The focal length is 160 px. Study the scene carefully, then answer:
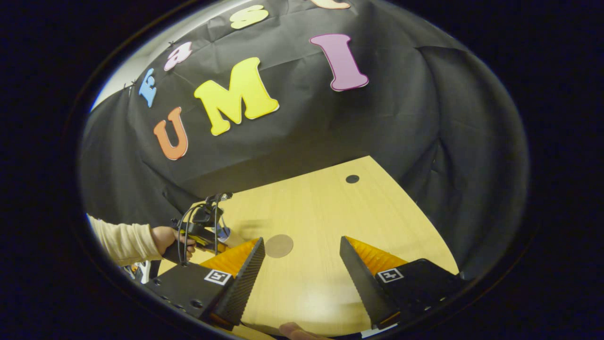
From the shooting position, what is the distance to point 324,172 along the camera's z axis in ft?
2.343

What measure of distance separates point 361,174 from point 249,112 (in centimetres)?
56.5

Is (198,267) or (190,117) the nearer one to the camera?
(198,267)

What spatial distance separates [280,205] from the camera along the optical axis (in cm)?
59.1

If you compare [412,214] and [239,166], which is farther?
[239,166]

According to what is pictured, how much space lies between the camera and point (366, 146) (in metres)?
0.657

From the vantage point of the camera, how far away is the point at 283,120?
591 millimetres

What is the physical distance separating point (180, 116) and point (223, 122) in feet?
1.083

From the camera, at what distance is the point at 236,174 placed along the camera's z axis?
2.438ft

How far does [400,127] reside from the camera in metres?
0.573

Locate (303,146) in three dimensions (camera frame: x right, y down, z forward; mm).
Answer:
(3, -141, 660)

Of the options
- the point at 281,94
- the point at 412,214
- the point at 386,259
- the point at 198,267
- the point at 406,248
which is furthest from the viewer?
the point at 281,94

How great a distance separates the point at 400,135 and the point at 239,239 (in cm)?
82.2

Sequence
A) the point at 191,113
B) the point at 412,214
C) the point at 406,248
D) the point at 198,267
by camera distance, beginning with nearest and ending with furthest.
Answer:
the point at 198,267 < the point at 406,248 < the point at 412,214 < the point at 191,113

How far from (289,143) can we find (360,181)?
351 mm

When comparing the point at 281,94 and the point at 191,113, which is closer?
the point at 281,94

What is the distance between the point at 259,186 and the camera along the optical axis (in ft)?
2.595

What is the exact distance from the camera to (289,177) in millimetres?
764

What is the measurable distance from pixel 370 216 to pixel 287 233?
0.264m

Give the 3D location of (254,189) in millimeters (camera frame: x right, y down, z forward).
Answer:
(-258, 91, 776)

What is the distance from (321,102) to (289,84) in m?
0.158

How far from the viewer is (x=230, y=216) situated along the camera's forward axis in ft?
2.020

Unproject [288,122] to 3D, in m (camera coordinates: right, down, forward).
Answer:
(-0.060, -0.246, 0.594)
